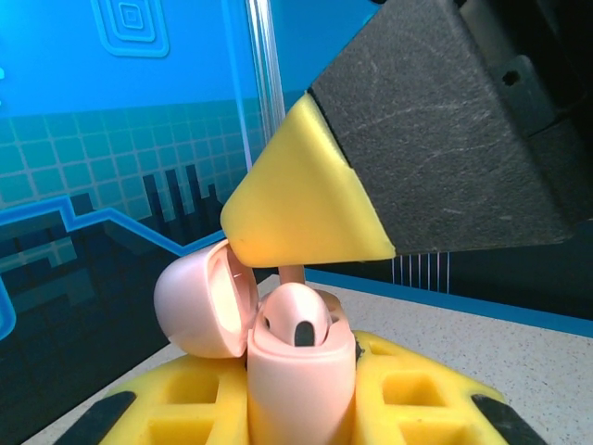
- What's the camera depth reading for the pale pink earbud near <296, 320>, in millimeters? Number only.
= 72
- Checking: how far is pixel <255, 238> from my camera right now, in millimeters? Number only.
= 81
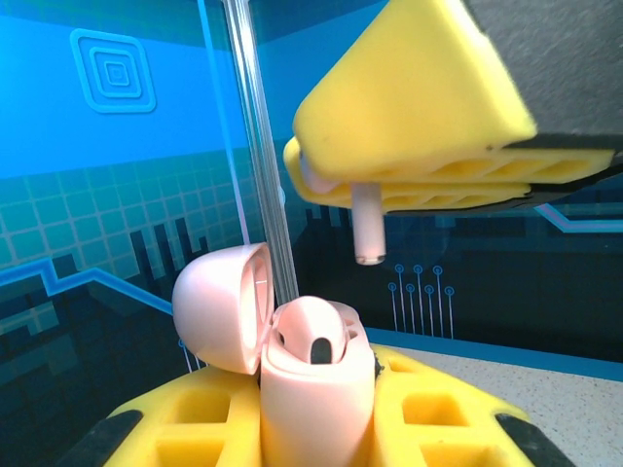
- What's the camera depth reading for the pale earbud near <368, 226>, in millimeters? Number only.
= 75
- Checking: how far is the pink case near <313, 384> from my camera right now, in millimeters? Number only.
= 57
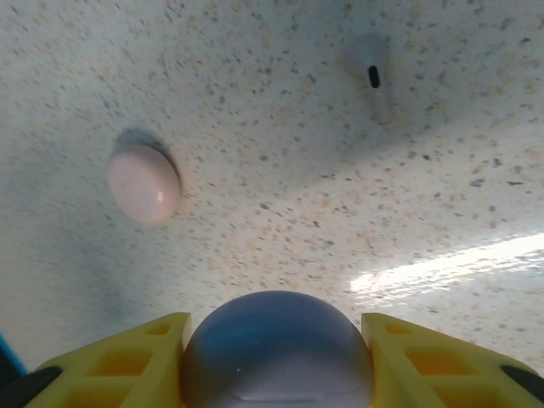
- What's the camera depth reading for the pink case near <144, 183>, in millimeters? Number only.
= 184
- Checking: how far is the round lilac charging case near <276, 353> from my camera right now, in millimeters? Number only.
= 75
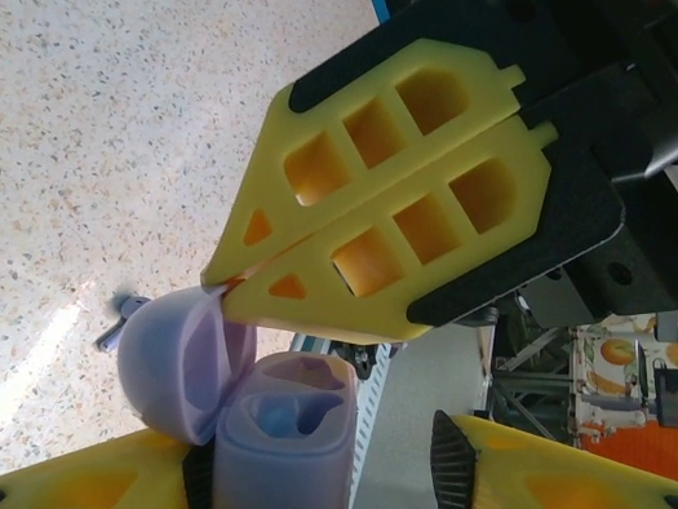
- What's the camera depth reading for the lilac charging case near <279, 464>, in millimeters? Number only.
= 66
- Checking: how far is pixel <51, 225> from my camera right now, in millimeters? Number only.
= 219
